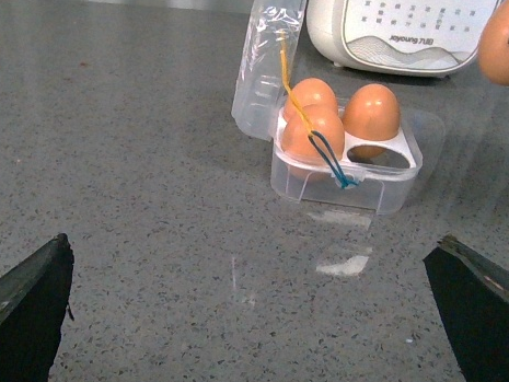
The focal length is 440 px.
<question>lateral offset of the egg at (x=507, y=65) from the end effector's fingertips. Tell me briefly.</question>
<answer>Just about 156 mm to the right.</answer>
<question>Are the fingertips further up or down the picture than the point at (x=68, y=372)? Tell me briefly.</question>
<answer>The fingertips are further up in the picture.</answer>
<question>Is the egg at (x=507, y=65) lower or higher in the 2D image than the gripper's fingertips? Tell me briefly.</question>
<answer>In the 2D image, the egg at (x=507, y=65) appears higher than the gripper's fingertips.</answer>
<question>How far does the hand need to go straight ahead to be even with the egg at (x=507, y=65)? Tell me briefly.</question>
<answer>157 mm or so.</answer>
